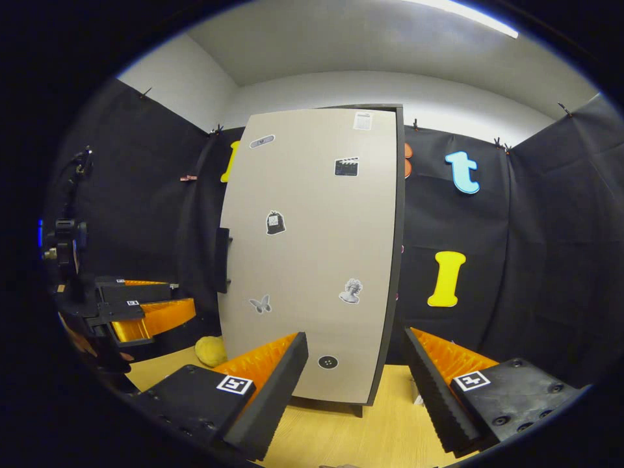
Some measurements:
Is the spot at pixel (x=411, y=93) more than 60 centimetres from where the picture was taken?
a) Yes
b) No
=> a) Yes
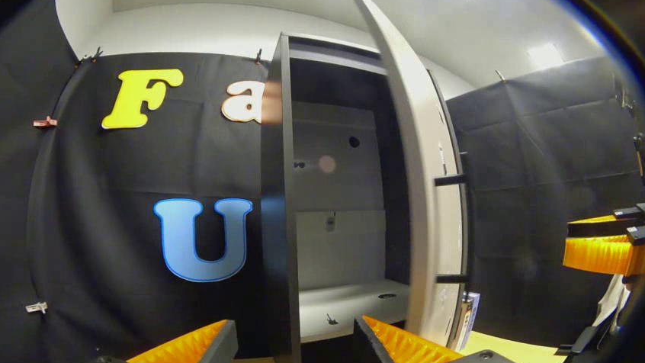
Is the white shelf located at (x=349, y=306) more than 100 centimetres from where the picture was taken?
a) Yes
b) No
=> b) No
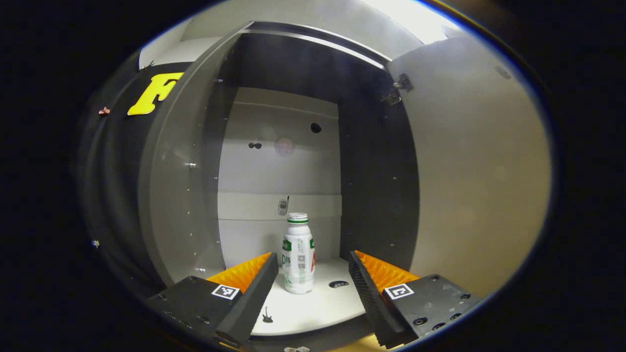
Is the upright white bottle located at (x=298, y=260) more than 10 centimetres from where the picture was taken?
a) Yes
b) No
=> a) Yes
